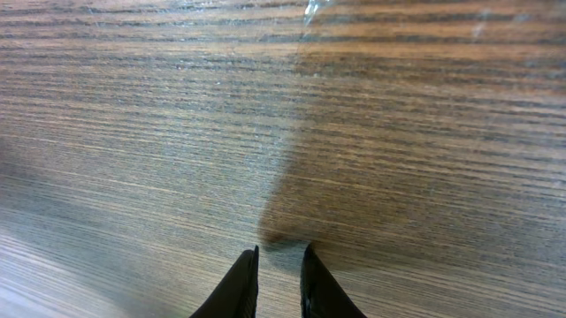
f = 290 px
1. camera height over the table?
It's 57 mm up.
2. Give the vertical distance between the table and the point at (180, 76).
It's 0 mm up.
